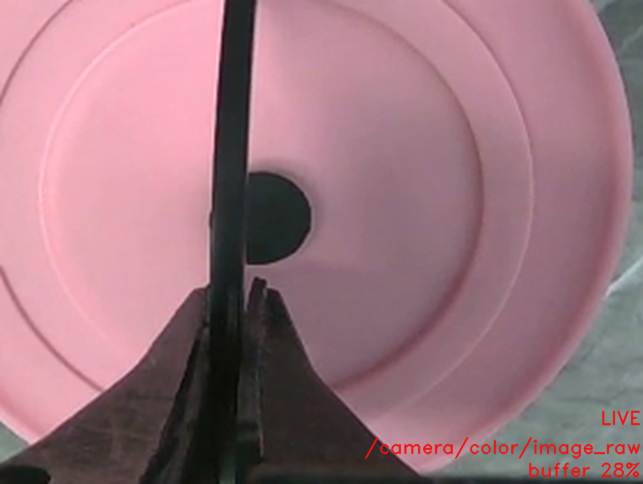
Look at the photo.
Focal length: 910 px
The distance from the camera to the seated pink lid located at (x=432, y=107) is 15.4 centimeters.
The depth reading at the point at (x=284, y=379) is 10.0 centimeters.
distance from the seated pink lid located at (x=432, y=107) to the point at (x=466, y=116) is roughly 0.6 centimeters
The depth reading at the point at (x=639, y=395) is 26.6 centimeters.
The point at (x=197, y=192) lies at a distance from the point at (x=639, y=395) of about 16.5 centimeters.
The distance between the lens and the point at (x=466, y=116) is 15.4 centimeters.
